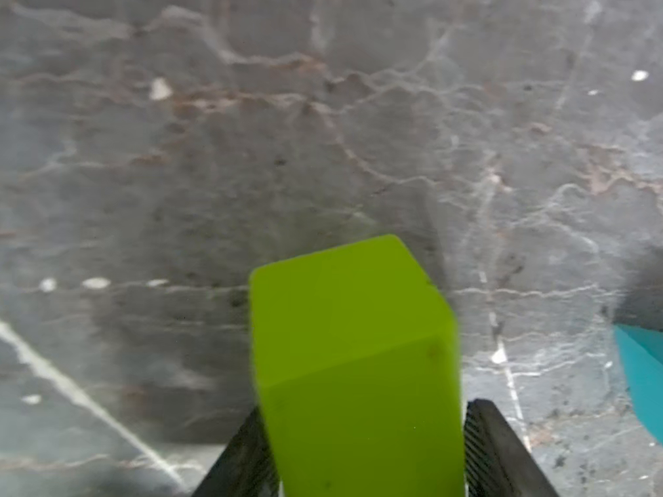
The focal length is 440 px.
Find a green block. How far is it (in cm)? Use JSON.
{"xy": [402, 484], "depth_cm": 7.2}
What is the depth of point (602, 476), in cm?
13.5
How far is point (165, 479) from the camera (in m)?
0.093
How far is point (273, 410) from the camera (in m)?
0.062
